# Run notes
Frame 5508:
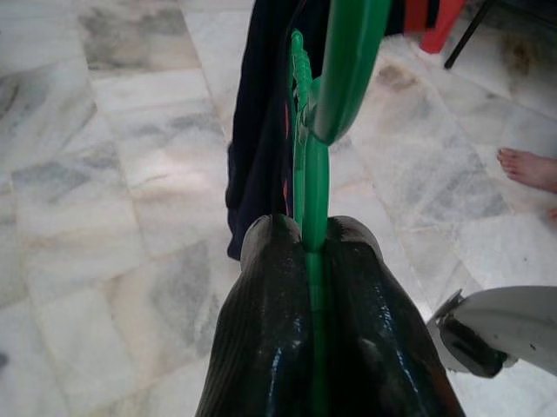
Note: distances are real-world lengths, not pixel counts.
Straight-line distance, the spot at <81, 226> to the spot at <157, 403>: 434 mm.
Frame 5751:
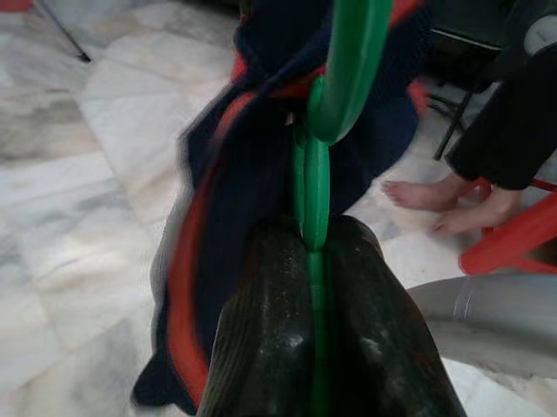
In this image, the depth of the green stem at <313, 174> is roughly 71 mm.
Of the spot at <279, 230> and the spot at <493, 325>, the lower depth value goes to the spot at <279, 230>.
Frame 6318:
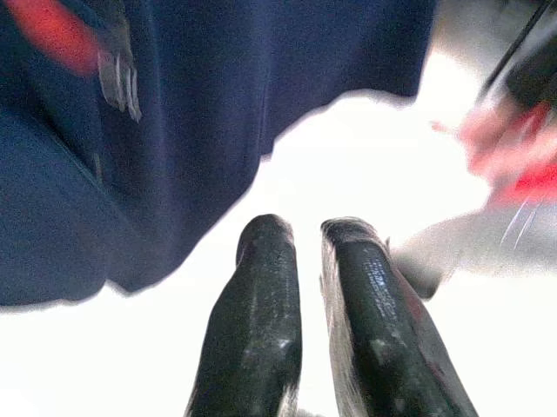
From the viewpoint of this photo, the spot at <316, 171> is 927 mm away.
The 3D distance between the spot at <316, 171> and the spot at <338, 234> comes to 859 mm.
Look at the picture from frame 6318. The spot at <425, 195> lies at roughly 944 mm from the camera.
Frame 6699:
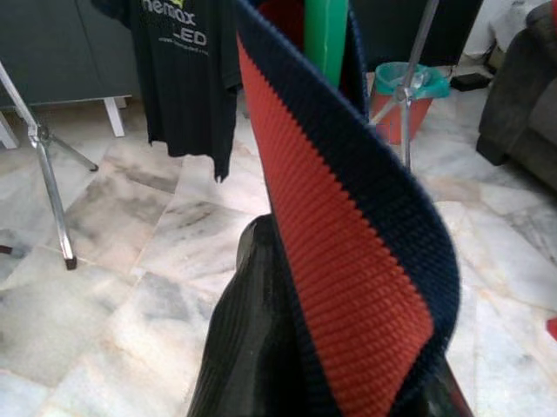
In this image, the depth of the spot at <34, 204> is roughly 1086 mm.
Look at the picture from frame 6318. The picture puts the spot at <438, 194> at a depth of 953 mm.
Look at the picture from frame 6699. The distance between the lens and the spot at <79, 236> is 1012 mm.
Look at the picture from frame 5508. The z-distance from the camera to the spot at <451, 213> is 886 mm.
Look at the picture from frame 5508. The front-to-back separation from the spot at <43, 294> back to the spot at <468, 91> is 268 mm.
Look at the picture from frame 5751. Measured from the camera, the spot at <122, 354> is 745 mm away.
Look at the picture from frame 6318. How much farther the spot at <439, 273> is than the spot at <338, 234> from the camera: 396 mm.
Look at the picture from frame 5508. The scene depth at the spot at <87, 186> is 856 mm.
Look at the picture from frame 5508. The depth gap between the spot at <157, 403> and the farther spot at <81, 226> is 113 mm.
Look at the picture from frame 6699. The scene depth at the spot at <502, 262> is 1047 mm.
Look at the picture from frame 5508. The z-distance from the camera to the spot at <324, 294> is 69 mm.
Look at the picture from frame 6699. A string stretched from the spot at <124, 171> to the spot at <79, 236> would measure 302 mm.
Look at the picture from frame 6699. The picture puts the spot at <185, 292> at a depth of 909 mm.
